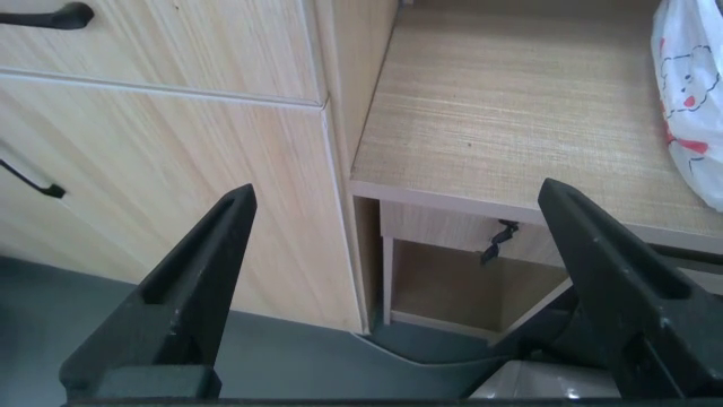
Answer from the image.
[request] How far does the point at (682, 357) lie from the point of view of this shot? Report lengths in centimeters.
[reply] 6.9 centimeters
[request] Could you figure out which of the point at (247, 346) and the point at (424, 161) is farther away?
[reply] the point at (247, 346)
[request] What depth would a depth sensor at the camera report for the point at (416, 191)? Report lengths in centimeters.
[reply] 35.3 centimeters
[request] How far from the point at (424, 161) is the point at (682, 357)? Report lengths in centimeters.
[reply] 31.0 centimeters
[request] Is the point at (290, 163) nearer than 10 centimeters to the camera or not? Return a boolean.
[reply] false
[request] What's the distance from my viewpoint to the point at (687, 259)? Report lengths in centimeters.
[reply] 39.7 centimeters
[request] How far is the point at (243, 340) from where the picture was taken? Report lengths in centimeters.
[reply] 92.7 centimeters
